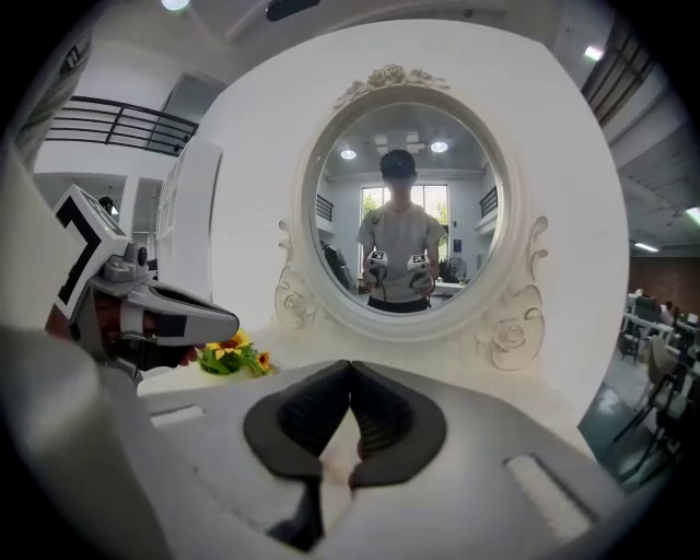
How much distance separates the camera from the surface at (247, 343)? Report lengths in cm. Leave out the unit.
28.1
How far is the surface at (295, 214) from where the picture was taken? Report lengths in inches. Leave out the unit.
16.5
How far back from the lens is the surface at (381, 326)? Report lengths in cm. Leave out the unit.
33.3
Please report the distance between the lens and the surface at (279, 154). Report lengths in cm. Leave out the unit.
42.9
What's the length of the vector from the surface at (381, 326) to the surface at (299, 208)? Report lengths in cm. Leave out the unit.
36.3
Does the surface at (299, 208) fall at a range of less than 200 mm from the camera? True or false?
False
